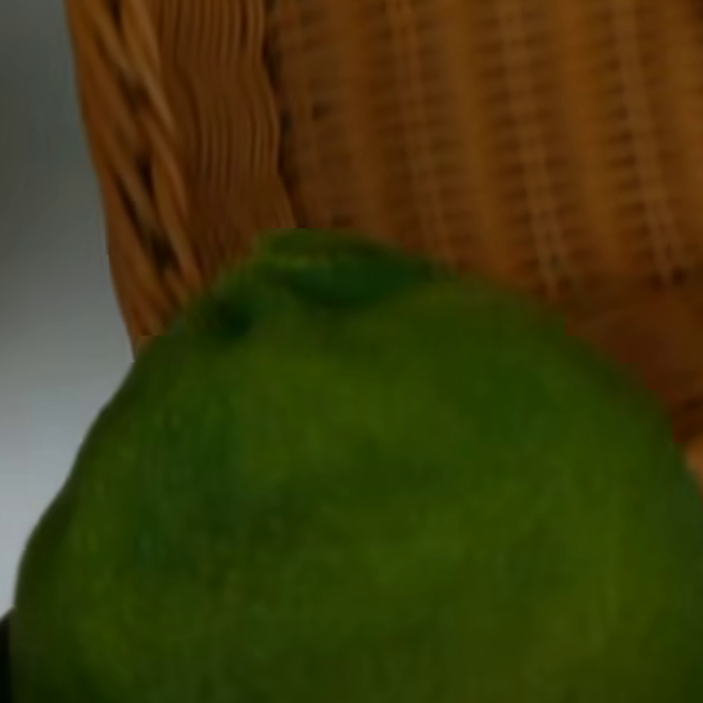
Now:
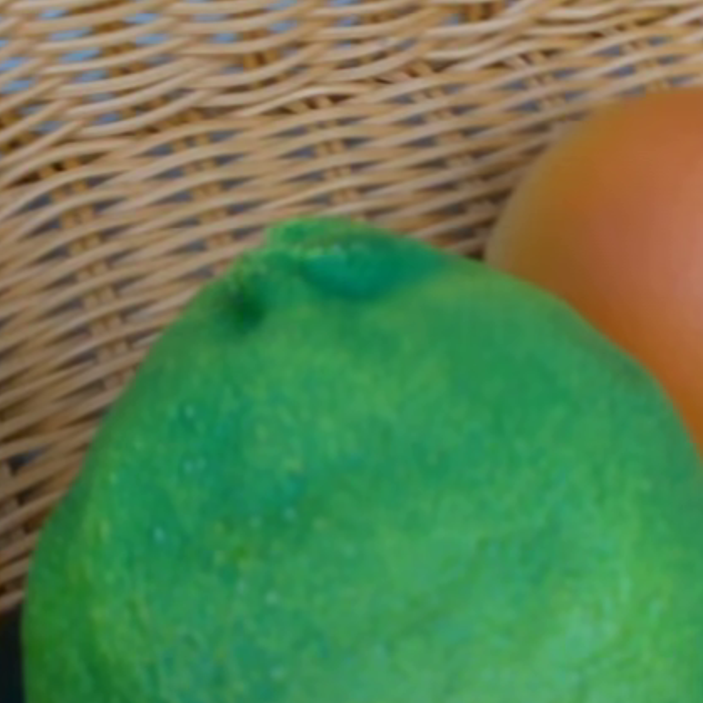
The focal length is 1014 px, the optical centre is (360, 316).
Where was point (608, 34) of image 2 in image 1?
out of view
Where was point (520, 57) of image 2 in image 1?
out of view
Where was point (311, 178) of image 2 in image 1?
out of view
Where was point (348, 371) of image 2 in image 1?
moved
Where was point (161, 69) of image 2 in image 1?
out of view
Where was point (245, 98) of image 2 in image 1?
out of view
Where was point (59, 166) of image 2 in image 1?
out of view
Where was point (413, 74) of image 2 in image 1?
out of view
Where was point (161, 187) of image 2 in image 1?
out of view
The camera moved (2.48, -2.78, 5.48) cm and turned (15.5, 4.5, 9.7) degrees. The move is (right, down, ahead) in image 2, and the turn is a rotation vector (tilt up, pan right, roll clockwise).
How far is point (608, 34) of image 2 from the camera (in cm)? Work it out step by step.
Match in image 1: out of view, so can't triangulate
Estimated depth ≈ 21.6 cm
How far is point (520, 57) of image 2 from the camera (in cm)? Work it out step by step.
Match in image 1: out of view, so can't triangulate
Estimated depth ≈ 21.3 cm
